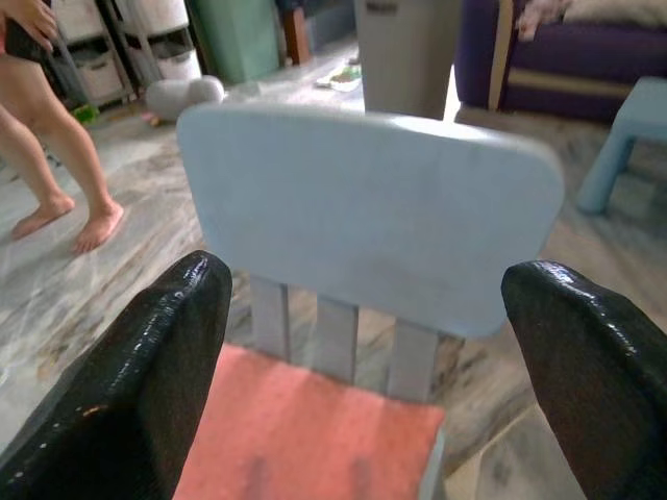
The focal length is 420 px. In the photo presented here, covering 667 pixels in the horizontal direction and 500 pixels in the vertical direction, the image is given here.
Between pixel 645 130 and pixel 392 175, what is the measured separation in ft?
3.183

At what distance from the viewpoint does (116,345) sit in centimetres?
6.3

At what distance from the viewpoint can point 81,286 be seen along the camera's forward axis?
1.152m

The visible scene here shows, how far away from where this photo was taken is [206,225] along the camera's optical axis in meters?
0.477

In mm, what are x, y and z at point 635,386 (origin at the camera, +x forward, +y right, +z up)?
(61, 43, -20)

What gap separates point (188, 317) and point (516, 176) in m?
0.296

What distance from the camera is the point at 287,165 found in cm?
39.2

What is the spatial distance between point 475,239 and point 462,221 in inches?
0.74

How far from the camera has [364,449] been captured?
1.334ft

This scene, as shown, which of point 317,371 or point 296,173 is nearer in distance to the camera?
point 296,173

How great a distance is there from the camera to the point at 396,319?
0.437 meters

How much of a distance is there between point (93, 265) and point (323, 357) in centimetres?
99.7

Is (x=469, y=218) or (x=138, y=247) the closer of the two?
(x=469, y=218)

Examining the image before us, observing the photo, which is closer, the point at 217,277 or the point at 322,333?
the point at 217,277

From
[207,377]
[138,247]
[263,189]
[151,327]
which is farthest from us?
[138,247]

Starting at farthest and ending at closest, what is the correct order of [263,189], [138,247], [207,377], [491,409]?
[138,247]
[491,409]
[263,189]
[207,377]

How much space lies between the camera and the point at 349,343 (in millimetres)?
475

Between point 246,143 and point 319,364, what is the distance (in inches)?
10.47

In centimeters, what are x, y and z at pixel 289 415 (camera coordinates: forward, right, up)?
(43.7, -4.8, -17.4)

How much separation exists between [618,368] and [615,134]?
123.0 centimetres

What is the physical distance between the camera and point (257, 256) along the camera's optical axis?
0.466m

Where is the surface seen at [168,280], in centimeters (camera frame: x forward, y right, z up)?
(8.1, -3.2, -0.7)

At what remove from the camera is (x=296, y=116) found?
370 mm
